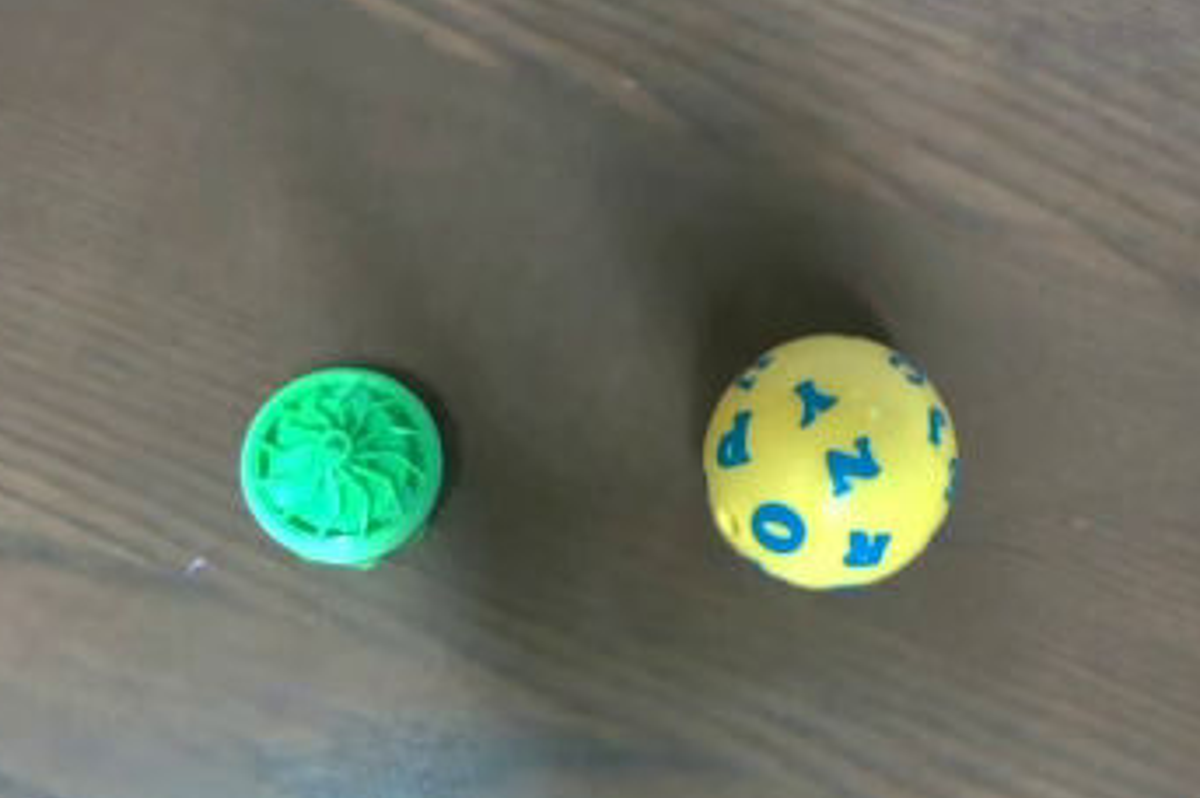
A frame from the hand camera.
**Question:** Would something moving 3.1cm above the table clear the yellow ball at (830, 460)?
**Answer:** no

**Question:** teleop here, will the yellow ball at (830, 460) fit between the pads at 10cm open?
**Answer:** yes

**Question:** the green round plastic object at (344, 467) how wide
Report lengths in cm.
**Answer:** 5.1cm

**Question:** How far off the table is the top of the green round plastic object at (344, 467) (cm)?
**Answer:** 2.9cm

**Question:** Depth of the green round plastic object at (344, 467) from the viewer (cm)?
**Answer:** 29.1cm

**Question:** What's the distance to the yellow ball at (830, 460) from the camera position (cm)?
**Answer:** 26.7cm

